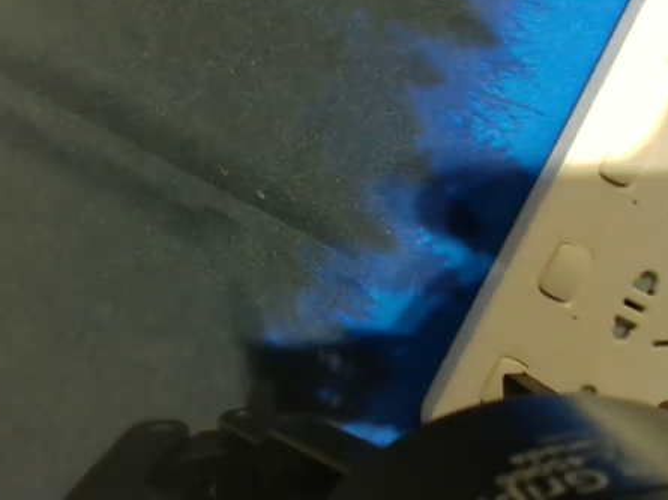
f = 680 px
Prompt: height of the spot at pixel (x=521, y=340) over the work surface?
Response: 2.5 cm.

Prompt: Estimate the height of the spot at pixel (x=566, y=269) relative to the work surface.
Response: 2.6 cm.

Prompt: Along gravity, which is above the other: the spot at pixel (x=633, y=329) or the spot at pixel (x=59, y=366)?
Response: The spot at pixel (x=633, y=329).

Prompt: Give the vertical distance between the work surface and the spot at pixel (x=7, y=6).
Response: 0.0 cm.

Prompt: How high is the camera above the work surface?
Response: 25.6 cm.

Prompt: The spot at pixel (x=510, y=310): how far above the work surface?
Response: 2.5 cm.

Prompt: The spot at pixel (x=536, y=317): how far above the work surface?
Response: 2.5 cm.

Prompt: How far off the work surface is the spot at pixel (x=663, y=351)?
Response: 2.7 cm.

